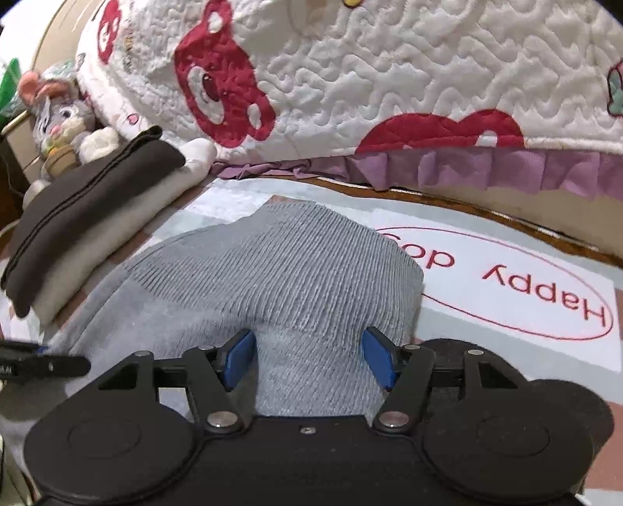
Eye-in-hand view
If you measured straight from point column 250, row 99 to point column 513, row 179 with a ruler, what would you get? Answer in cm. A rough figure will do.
Straight line: 34 cm.
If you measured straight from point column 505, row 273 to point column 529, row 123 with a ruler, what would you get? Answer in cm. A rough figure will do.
Straight line: 14 cm.
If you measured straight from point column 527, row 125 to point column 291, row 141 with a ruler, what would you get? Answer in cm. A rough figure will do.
Straight line: 29 cm.
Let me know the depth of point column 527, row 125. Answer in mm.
It's roughly 181 mm from the lens.
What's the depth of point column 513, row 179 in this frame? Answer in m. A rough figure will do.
0.23 m from the camera.
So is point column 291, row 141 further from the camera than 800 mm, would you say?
No.
